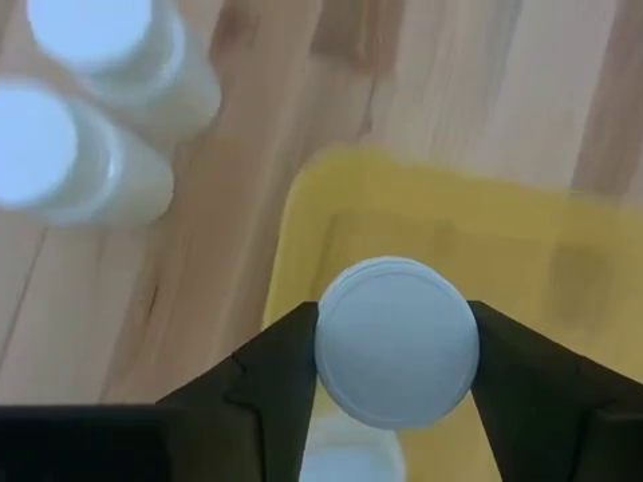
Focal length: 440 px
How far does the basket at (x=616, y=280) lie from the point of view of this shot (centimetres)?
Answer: It's roughly 19.0 cm from the lens.
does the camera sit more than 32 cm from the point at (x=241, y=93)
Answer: No.
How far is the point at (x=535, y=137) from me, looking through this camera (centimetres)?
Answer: Looks like 19.5 cm.
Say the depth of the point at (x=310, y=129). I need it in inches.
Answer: Estimated at 7.8 in.
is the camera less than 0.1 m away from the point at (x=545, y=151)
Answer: No.
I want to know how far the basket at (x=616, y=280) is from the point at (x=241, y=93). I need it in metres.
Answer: Somewhere around 0.193 m.
